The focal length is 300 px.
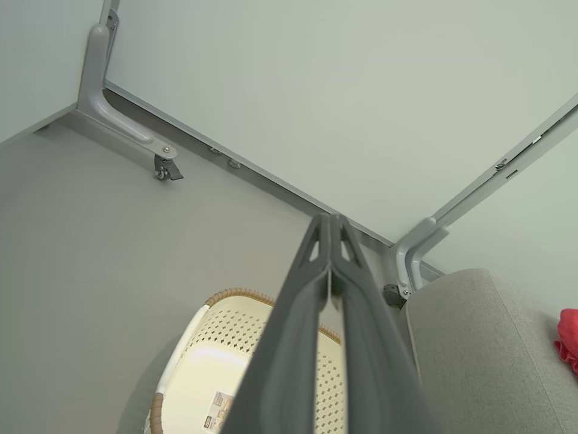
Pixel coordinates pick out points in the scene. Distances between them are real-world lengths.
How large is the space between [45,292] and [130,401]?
20.9cm

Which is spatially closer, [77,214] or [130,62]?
[77,214]

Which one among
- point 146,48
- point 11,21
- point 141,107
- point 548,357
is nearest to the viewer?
point 11,21

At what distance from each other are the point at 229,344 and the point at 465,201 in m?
0.749

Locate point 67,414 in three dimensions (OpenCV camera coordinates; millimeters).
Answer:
(-286, 255, 397)

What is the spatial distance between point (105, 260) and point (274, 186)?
52.0 centimetres

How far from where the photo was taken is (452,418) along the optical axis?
0.486 m

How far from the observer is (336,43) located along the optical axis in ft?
1.993

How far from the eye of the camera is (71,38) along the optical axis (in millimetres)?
495

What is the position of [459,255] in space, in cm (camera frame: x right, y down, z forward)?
(59.4, 13.5, 97.5)

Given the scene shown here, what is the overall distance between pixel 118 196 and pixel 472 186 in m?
0.899

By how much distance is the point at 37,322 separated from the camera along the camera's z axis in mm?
444

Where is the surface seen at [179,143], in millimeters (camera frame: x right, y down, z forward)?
(-302, -204, 842)

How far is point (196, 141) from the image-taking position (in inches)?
35.13

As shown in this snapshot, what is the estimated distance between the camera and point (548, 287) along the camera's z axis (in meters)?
1.038

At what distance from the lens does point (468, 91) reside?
0.636 meters

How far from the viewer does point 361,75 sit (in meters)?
0.644

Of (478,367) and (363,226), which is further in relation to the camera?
(363,226)

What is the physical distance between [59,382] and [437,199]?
0.904 meters

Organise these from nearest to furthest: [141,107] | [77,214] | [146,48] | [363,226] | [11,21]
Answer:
[11,21] → [77,214] → [146,48] → [141,107] → [363,226]

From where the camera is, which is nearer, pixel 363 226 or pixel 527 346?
pixel 527 346

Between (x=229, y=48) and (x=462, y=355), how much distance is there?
2.584ft

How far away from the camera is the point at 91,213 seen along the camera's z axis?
1.932ft
